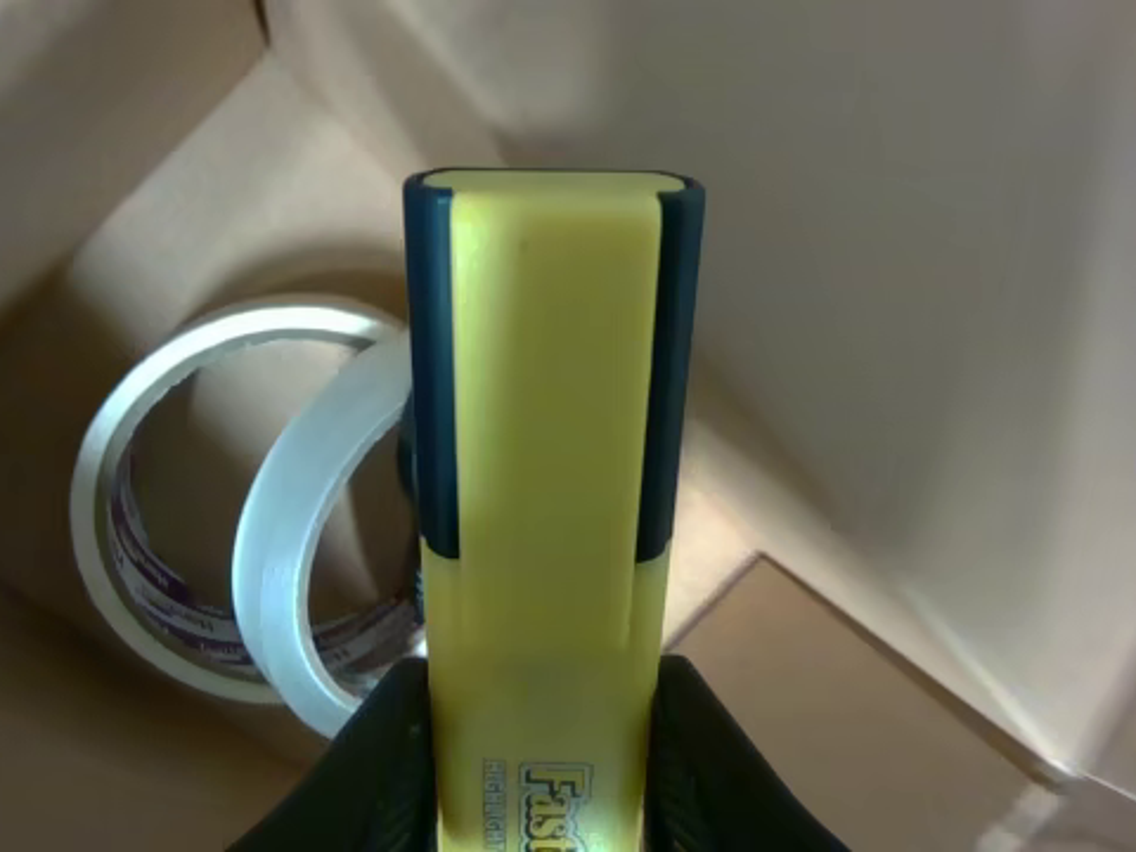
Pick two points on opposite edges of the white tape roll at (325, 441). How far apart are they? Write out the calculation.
Real size ≈ 6.4 cm
Opposite edges: (284, 699), (336, 377)
Apparent size = √((336 − 284)² + (699 − 377)²) = 326 px
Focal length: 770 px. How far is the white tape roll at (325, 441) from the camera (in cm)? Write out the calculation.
Distance = focal length × real size / apparent size = 770 × 6.4 / 326 = 15.1 cm
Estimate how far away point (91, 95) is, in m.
0.097
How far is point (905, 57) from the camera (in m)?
0.106
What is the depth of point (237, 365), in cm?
17.4
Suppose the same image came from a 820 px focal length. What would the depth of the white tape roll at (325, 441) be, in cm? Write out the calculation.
Distance = focal length × real size / apparent size = 820 × 6.4 / 326 = 16.1 cm
